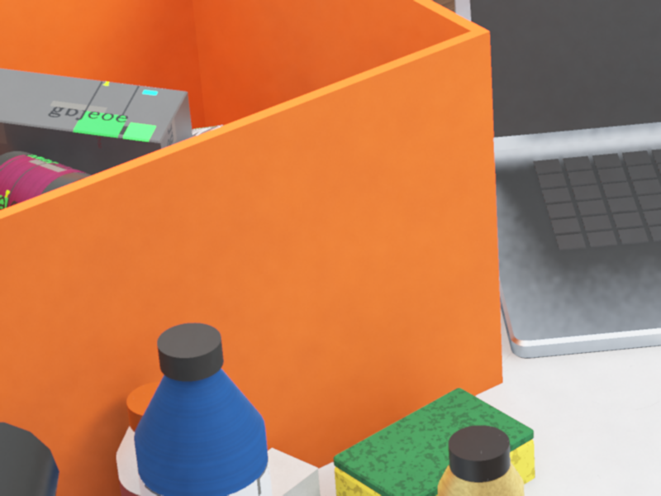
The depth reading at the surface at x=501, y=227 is 1.6 meters.
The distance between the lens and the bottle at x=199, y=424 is 1.2 meters.
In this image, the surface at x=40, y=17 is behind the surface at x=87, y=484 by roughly 0.2 meters.
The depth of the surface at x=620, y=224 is 1.6 meters.
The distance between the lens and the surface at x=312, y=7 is 1.5 meters.
